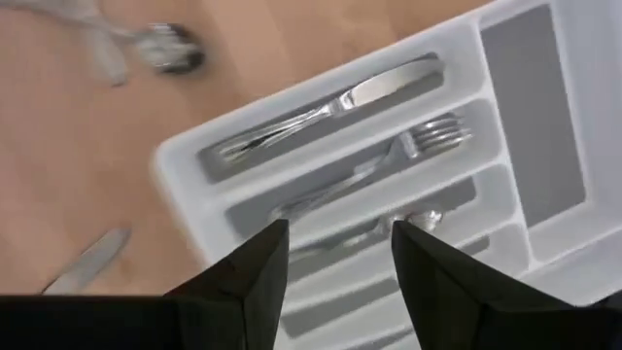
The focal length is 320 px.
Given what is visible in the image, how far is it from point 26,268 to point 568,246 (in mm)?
497

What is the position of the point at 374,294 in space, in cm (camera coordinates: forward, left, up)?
(31.7, -6.3, -11.9)

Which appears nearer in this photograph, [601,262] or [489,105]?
[489,105]

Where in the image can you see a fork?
(427,136)

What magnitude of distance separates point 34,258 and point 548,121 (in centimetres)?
48.6

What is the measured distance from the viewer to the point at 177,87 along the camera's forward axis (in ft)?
0.831

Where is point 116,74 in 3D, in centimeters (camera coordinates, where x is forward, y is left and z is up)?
(24.3, 15.3, 7.9)

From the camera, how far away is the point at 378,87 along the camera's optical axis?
26.4 centimetres

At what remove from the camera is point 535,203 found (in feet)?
1.068

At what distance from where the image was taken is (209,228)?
25.6 centimetres

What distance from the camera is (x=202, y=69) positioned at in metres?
0.253

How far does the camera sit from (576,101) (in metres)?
0.302

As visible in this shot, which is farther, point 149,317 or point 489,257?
point 489,257

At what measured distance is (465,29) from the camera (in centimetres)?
23.9

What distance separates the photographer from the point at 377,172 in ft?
0.941

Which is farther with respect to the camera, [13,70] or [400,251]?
[13,70]

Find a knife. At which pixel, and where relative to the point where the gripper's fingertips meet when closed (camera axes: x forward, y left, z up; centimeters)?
(330,102), offset (15.3, -0.5, 8.0)

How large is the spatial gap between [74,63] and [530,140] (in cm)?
40.7

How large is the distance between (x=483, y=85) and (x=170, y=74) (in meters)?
0.249
